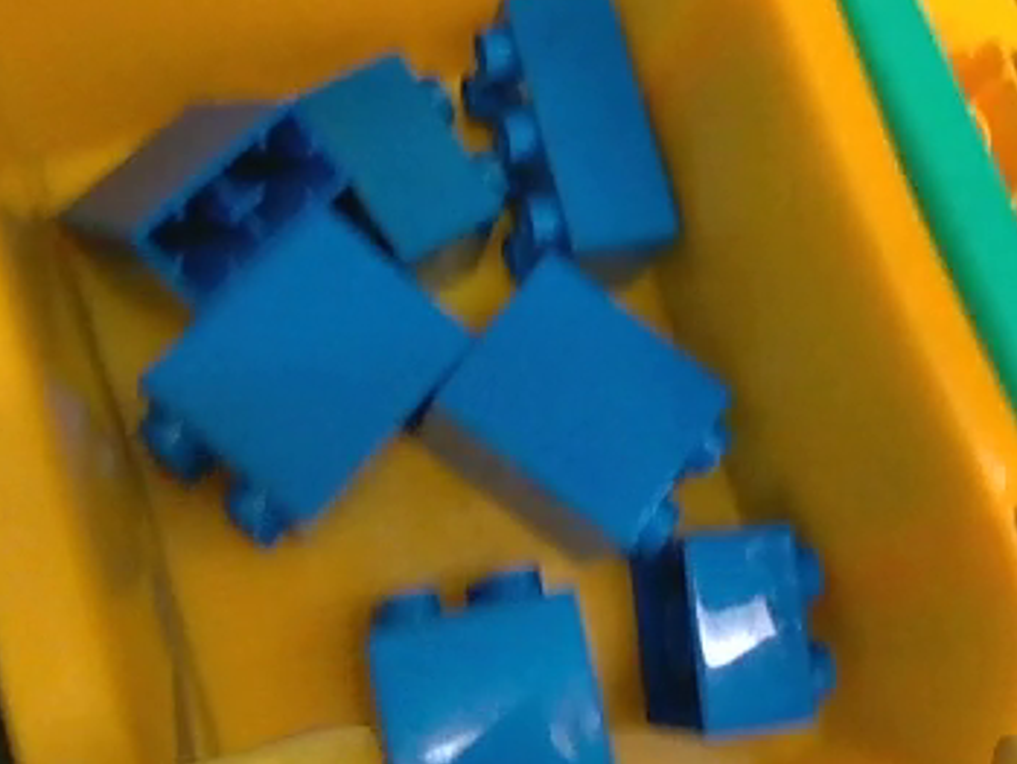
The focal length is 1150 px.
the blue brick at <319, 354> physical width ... 3 centimeters
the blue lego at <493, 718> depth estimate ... 16 centimeters
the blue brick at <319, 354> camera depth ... 17 centimeters
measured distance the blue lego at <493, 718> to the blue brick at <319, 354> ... 6 centimeters
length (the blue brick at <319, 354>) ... 4 centimeters
